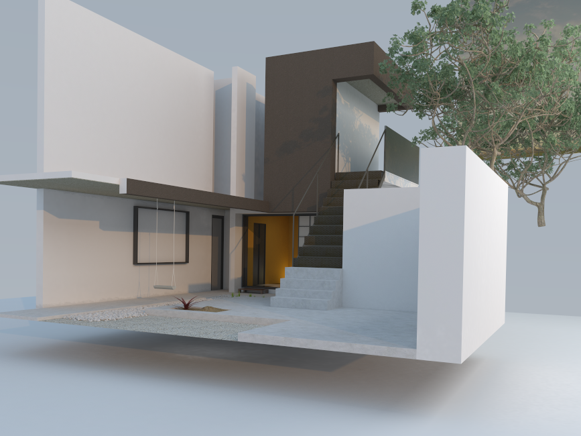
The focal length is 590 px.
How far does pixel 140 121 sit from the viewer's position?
43.3 feet

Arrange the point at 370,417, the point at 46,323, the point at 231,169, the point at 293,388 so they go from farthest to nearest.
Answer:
the point at 231,169 > the point at 46,323 > the point at 293,388 > the point at 370,417

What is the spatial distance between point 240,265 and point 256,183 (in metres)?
3.40

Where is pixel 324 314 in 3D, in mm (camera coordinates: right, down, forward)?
(568, 1628, 9954)

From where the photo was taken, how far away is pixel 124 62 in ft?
42.0

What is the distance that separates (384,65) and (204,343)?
269 inches

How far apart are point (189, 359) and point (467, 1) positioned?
7832 millimetres

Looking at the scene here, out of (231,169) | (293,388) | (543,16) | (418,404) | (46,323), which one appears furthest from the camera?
(543,16)

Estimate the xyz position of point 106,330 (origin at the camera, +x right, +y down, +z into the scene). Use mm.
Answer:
(-4020, 2452, 12702)

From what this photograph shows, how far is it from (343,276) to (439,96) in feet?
13.0

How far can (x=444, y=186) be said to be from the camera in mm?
6568

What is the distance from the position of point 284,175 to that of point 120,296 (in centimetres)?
478

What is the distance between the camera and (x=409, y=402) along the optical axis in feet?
23.4

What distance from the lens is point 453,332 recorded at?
6429 mm

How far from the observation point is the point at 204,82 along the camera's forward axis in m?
15.5

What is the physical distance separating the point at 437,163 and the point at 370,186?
6.79 metres

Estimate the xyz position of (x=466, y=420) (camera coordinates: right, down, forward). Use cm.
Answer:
(193, 222, 642)

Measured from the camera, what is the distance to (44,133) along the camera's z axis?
10795 mm

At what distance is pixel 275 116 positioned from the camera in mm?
14525

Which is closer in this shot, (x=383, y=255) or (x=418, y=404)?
(x=418, y=404)

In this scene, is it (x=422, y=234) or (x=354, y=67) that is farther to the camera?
(x=354, y=67)

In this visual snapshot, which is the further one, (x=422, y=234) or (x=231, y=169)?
(x=231, y=169)

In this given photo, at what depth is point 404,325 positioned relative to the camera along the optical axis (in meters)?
8.64
